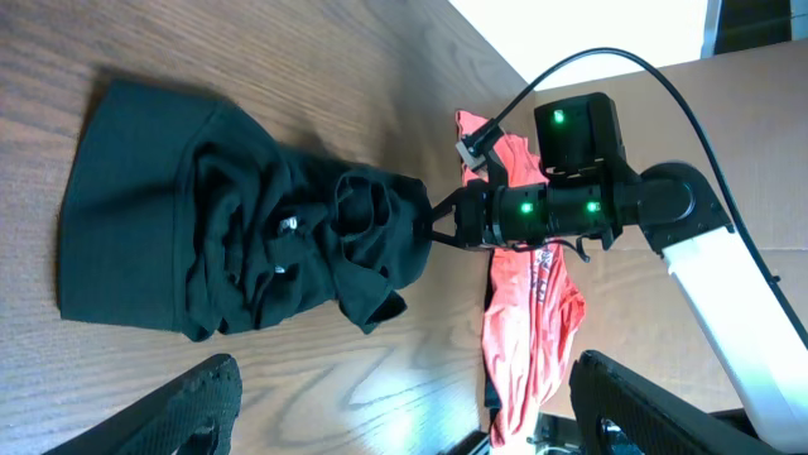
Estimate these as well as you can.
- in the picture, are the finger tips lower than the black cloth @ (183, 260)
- Yes.
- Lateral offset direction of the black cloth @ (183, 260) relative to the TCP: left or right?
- Left.
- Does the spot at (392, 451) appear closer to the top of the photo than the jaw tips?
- No.
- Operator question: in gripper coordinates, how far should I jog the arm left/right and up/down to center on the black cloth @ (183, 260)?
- 6.1 inches left / 2.8 inches down.
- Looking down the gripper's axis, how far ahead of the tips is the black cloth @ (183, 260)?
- 6.8 inches.
